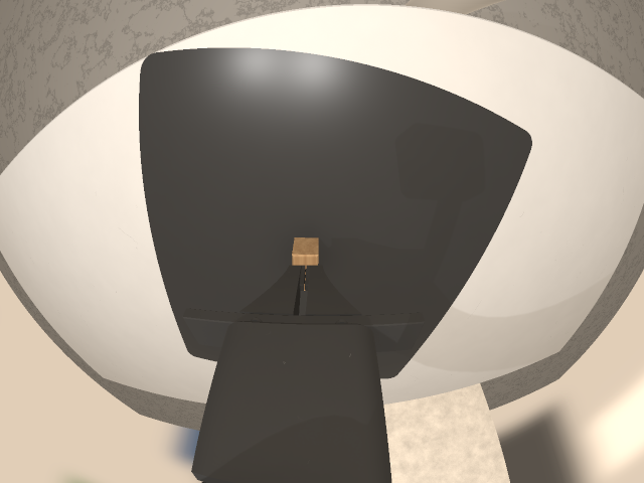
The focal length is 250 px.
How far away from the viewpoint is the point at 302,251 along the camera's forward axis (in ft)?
0.678

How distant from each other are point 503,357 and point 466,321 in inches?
9.01

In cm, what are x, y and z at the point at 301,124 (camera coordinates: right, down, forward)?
(-1.5, -8.5, 17.1)

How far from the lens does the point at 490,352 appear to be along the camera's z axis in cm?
36.6

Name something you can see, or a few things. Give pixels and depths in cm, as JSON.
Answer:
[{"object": "block", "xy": [305, 252], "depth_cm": 20.5}]

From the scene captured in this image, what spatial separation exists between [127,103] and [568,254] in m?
0.547

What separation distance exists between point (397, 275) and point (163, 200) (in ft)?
0.793

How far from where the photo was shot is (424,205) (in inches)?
8.16

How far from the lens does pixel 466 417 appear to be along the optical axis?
0.888m

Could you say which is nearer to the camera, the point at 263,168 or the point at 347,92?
the point at 347,92

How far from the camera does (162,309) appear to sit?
28.7 cm

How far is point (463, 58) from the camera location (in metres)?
0.136

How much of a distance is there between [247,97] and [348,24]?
90mm

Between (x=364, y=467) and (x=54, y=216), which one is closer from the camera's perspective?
(x=364, y=467)

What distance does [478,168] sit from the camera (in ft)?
0.610

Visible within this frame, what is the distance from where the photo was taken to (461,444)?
0.779 m

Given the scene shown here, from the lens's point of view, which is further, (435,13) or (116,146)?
(116,146)

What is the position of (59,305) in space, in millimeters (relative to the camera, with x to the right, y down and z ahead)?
(-548, 134, 312)
